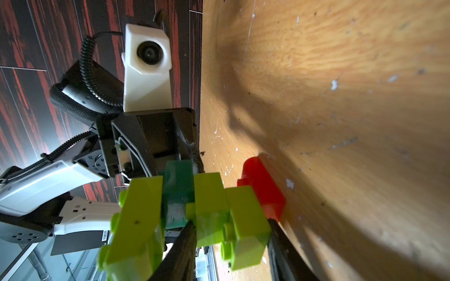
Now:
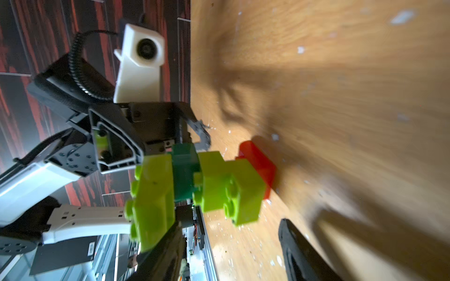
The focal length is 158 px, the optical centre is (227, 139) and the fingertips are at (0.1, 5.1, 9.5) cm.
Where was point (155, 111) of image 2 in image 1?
[157, 121]
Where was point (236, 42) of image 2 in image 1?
[248, 48]
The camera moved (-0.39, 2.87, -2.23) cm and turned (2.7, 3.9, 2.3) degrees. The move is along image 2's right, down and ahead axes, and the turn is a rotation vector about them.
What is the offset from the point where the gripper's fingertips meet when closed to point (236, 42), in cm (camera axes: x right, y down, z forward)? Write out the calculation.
Same point in image 1: (248, 48)
Lens distortion: small, but non-square pixels can throw off triangulation
Depth ≈ 17.8 cm
Right of the camera ≈ 1.0 cm
Down from the camera ≈ -10.2 cm
Offset = (right, down, depth) − fingertips = (1.0, -10.2, 17.8) − (0.1, 5.1, 9.5) = (0.9, -15.3, 8.3) cm
Between the fingers? no
